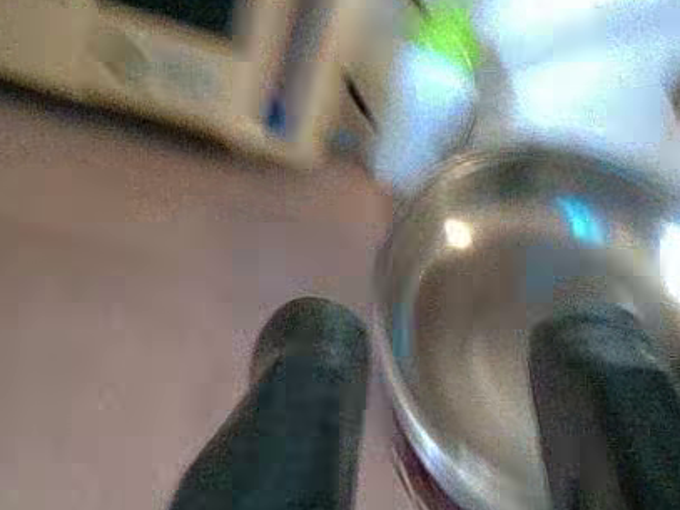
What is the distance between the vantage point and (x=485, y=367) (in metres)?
0.232

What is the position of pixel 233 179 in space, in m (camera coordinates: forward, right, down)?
(0.366, -0.056, -0.039)

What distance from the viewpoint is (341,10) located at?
333 millimetres

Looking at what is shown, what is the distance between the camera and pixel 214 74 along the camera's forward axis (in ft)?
1.120

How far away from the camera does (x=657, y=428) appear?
0.064m

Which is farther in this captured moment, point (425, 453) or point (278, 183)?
point (278, 183)

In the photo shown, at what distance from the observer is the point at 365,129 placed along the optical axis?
1.530 ft

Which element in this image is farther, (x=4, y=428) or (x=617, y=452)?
(x=4, y=428)

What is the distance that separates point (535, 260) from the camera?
266mm

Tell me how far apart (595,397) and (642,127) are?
0.499 metres

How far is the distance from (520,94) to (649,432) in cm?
47.0

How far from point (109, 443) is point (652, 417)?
16.3 centimetres

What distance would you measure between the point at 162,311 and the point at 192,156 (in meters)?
0.145

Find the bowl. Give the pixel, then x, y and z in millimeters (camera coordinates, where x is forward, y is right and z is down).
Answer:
(485, 311), at (250, 55, 22)

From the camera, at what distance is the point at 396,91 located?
0.404 meters

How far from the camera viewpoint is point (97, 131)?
36.6 centimetres

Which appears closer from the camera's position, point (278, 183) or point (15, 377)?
point (15, 377)

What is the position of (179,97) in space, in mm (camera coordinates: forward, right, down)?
(347, -79, -77)
